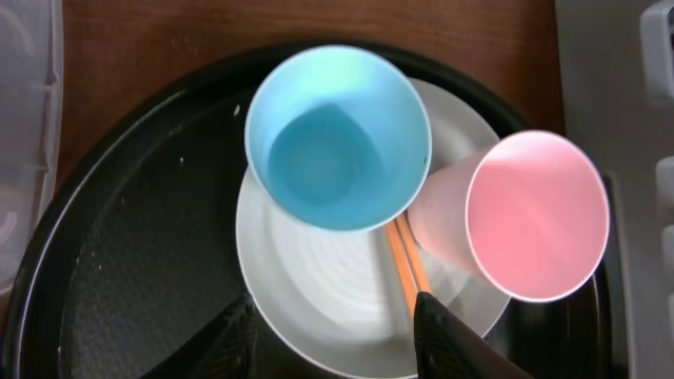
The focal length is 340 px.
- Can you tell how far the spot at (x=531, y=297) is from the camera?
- 14.9 centimetres
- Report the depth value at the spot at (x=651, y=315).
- 21.1 centimetres
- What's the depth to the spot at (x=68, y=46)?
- 20.7 centimetres
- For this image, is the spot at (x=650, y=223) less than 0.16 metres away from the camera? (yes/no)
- no
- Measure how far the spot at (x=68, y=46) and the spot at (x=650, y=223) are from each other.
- 37.6 centimetres
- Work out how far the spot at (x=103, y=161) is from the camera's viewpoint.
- 18.9 centimetres
